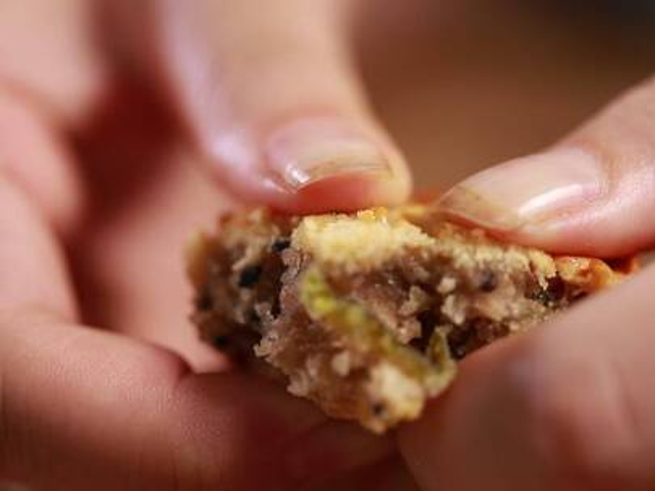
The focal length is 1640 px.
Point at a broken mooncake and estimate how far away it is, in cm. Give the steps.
Pixel: (372, 302)
Endpoints: (198, 306), (631, 267)
Span in pixels = √((631 − 198)² + (306 − 267)²) = 435 px
Actual span ≈ 4.0 cm
Distance from the camera = focal length × actual span ÷ span in pixels = 1640 × 4.0 ÷ 435 = 15.1 cm
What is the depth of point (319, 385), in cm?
14.6
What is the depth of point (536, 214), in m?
0.155
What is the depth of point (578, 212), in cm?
15.7
